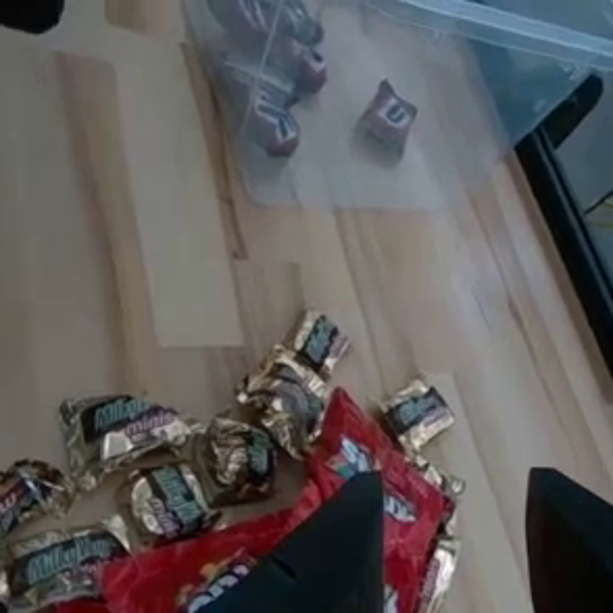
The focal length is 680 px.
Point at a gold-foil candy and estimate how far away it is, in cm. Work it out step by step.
Location: (117, 428)
Edge pixels: (67, 451), (161, 406)
Span in pixels = sqrt((161 - 67)^2 + (451 - 406)^2) = 104 px
Real span ≈ 3.9 cm
Distance from the camera = focal length * real span / span in pixels = 680 * 3.9 / 104 = 25.5 cm
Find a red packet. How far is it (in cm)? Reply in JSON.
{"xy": [165, 582], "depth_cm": 23.3}
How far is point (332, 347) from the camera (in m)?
0.335
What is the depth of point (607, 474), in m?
0.407
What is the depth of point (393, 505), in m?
0.285
